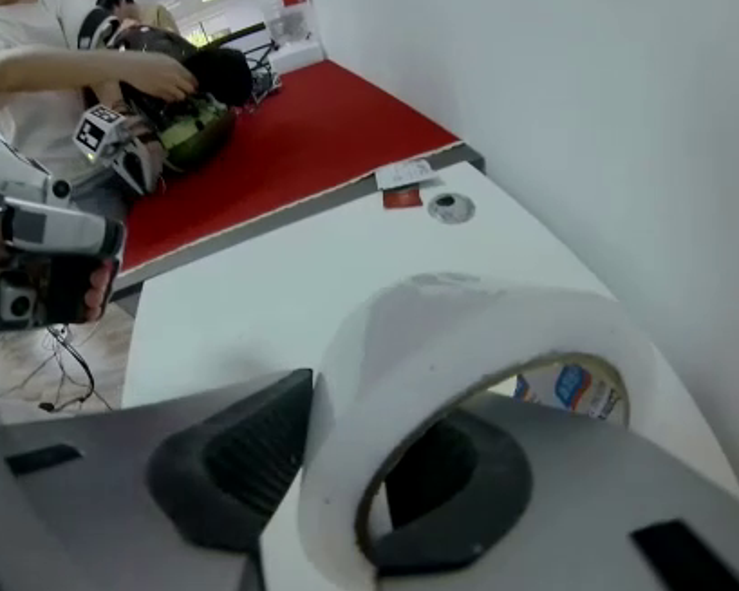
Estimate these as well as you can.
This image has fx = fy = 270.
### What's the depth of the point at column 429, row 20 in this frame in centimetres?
35.7 cm

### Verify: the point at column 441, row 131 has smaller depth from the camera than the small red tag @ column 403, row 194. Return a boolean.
False

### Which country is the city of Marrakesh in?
Morocco

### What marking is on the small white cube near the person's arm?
Black-and-white square, code-like markers

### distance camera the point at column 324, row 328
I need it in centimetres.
31.2 cm

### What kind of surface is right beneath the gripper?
A plain white tabletop

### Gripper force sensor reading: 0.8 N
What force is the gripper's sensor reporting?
The gripper's force sensor is reporting 0.8 N.

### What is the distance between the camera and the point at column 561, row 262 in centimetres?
31.2 cm

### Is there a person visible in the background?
Yes, someone in a light-coloured top is partly visible at the upper left.

